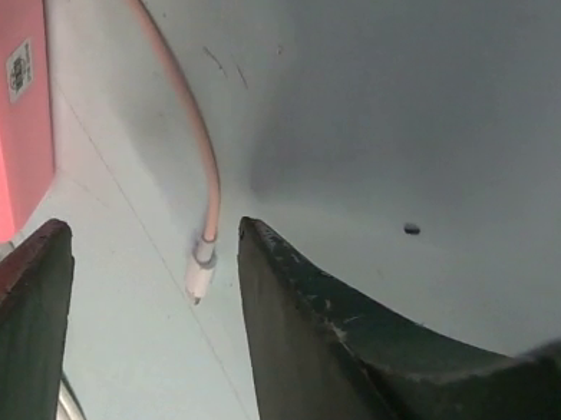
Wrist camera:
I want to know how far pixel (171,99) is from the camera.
15.4cm

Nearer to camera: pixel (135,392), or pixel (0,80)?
Pixel (0,80)

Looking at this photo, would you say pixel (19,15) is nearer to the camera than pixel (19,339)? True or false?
False

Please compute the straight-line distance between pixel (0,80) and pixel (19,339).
8.8cm

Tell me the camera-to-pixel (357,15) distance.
11.2cm

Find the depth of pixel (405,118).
12.0cm

